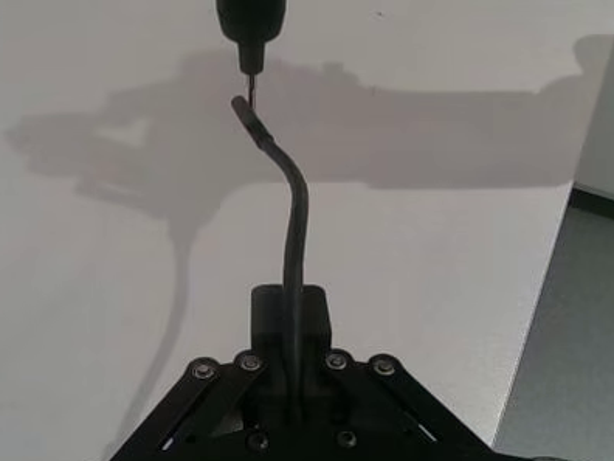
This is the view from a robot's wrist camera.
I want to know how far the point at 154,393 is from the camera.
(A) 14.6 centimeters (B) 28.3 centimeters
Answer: B
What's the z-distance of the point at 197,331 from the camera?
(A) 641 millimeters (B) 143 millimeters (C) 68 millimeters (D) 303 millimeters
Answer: D
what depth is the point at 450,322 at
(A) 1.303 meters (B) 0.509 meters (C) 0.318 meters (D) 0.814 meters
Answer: C
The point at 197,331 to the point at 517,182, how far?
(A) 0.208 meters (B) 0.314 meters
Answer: A
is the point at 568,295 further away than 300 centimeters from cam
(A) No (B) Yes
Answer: A
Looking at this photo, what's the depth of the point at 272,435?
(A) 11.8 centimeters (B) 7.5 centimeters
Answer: A
